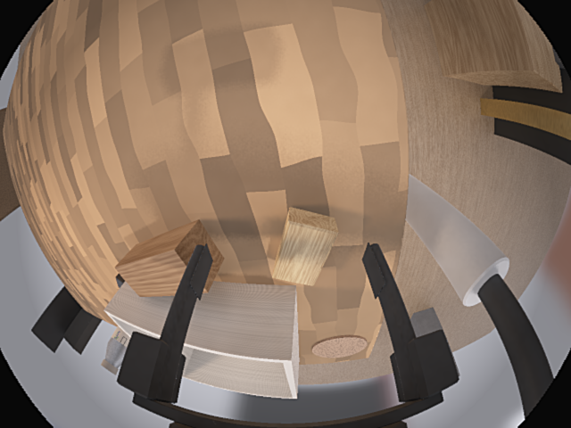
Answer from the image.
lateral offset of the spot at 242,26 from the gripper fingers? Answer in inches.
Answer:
left: 1.1 in
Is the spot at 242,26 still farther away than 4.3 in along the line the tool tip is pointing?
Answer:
no
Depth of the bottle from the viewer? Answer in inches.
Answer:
6.6 in
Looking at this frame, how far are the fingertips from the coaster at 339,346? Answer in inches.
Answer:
8.6 in
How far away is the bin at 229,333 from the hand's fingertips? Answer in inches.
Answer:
3.3 in
